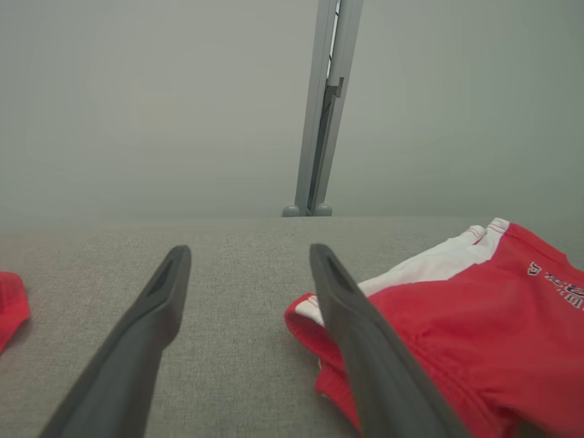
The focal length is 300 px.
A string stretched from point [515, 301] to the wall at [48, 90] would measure 71.3 cm.
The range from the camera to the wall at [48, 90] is 48.7 cm.
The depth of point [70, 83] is 48.8 cm.
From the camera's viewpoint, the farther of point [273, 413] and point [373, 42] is point [373, 42].
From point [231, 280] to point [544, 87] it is 74.1 cm.
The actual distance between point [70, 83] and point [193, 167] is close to 26.0 cm.
